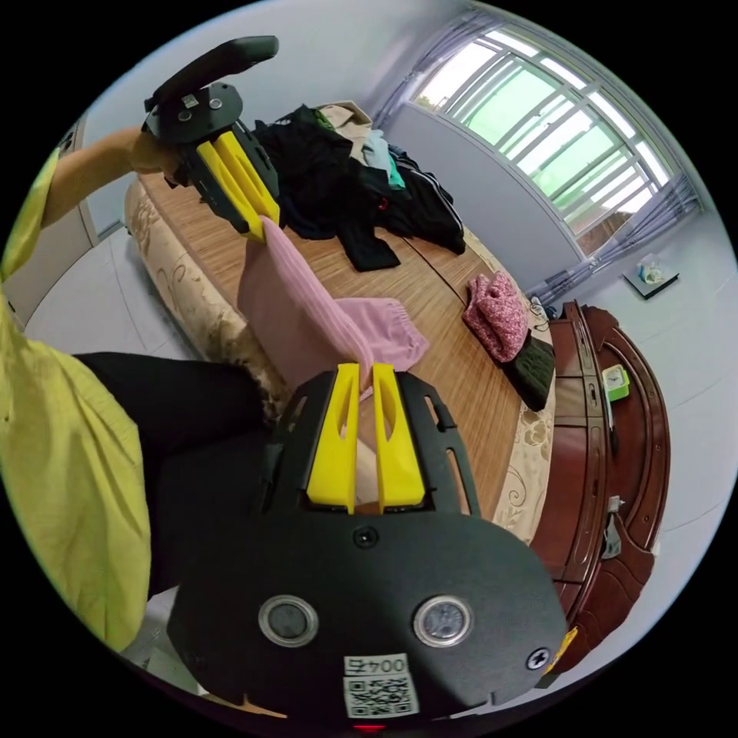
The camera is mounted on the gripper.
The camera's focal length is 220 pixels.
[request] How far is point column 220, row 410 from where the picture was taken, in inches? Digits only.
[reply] 17.0
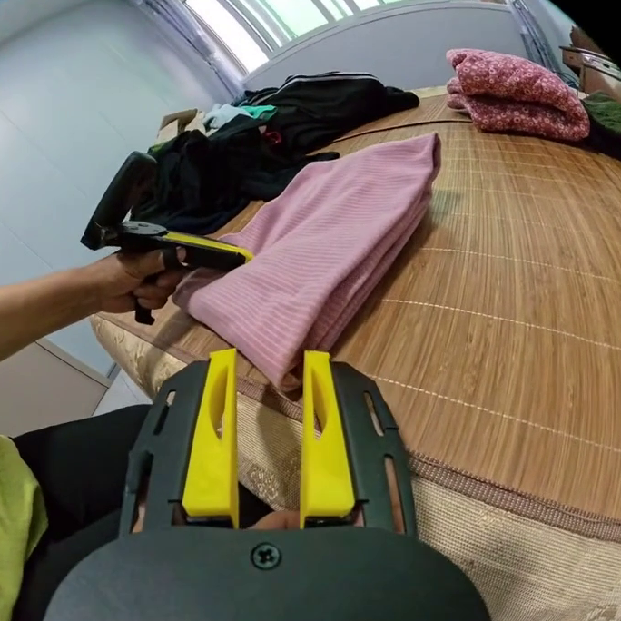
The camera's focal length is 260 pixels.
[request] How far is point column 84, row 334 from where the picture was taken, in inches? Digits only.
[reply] 71.8
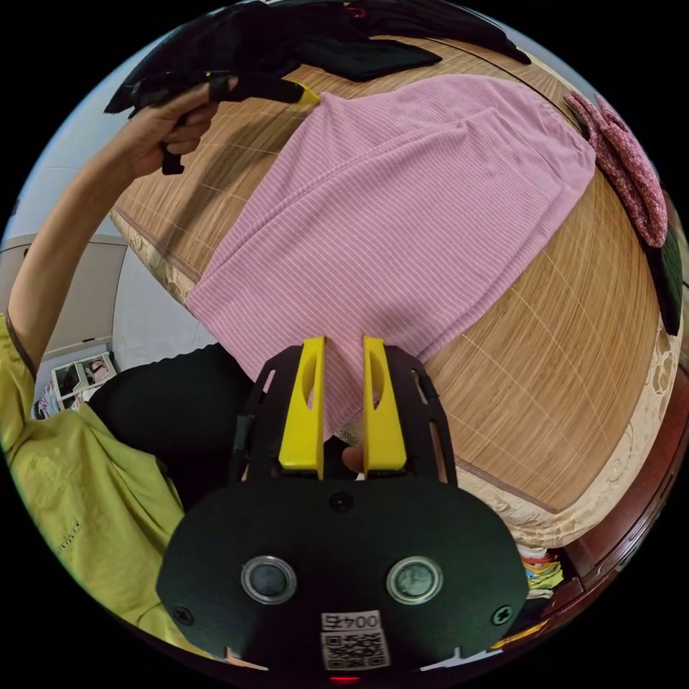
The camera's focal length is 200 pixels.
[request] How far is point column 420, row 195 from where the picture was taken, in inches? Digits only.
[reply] 7.2
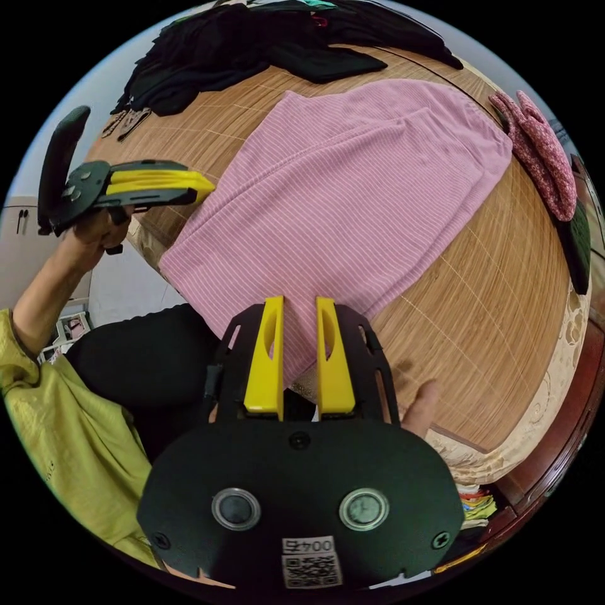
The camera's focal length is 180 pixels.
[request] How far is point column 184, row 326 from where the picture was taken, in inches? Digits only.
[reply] 11.7
